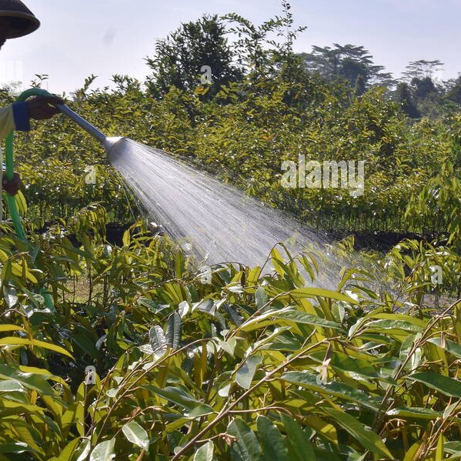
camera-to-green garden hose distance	13 feet
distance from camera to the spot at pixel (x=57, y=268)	9 feet
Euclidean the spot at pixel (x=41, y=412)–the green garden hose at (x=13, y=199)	7 feet
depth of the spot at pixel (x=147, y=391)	7 feet
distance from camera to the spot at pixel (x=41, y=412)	6 feet
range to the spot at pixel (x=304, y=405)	6 feet
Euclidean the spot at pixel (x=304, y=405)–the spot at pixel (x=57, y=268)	4 feet
